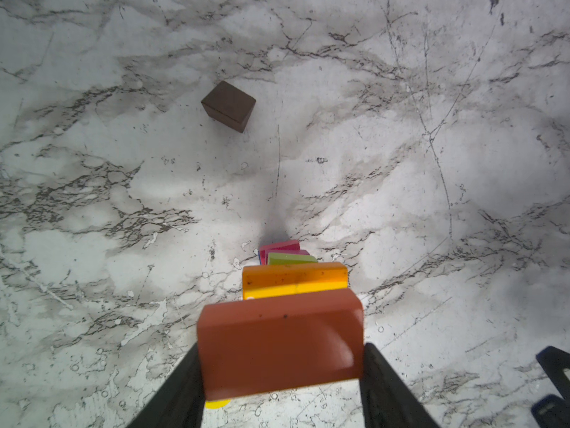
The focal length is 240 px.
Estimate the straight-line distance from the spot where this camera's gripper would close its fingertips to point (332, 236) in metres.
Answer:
0.13

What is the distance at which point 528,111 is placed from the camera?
0.737ft

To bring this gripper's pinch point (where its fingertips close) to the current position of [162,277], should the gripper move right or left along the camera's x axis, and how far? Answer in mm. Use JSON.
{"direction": "left", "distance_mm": 97}

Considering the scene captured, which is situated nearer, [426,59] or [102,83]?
[102,83]

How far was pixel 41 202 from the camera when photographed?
0.576 feet

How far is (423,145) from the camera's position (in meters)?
0.21

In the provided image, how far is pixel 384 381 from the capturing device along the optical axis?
0.237 ft

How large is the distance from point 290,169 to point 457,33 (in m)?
0.18

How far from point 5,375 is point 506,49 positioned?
1.592 feet

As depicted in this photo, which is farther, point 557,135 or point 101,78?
point 557,135

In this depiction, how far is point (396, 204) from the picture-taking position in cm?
21.4

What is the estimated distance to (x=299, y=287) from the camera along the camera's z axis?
129 mm

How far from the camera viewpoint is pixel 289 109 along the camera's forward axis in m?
0.20

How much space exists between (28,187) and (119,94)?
0.09 m

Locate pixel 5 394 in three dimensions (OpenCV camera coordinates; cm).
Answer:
(-21.8, 13.1, 18.1)

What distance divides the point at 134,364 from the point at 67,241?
105mm

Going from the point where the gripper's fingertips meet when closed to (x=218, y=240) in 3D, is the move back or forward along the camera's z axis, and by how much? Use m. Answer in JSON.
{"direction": "forward", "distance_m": 0.102}

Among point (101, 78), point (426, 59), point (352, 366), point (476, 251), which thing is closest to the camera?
point (352, 366)

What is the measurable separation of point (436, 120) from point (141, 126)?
0.24m

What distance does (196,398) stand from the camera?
8.4cm

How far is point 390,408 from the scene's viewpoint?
0.07m

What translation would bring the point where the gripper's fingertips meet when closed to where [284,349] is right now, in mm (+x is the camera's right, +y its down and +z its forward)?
(1, -7, -7)

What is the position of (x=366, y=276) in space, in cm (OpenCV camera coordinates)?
(7.3, 5.3, 21.5)

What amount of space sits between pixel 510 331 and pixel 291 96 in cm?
30.1

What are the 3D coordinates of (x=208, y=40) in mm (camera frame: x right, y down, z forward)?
(-58, -123, 184)

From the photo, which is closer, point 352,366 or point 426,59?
point 352,366

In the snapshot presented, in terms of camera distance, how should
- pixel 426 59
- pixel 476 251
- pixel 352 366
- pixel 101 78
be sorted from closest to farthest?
1. pixel 352 366
2. pixel 101 78
3. pixel 426 59
4. pixel 476 251
